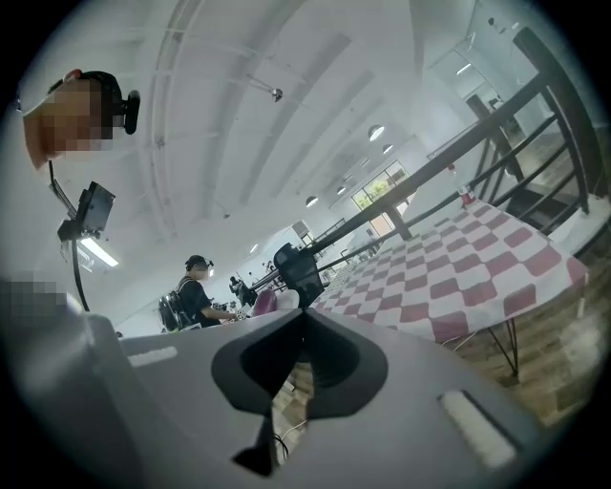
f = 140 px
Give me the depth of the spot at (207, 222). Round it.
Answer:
14 ft
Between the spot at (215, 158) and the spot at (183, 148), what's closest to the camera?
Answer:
The spot at (183, 148)
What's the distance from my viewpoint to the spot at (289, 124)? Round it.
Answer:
10 ft
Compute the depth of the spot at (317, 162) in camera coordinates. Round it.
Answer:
17 ft
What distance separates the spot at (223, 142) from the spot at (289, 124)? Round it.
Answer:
6 ft
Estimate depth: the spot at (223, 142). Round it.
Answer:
8 ft
